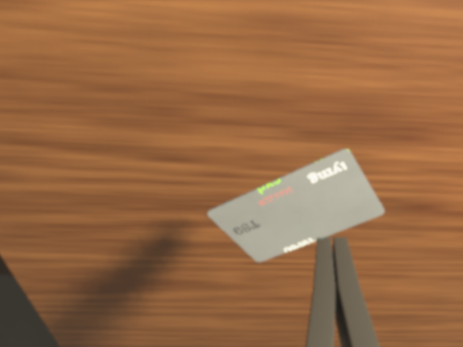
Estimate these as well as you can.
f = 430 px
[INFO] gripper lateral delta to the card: 7 millimetres left
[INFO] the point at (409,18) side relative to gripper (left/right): Right
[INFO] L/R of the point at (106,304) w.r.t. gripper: Left
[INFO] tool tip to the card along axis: 84 millimetres
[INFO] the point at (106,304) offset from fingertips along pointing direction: 80 millimetres
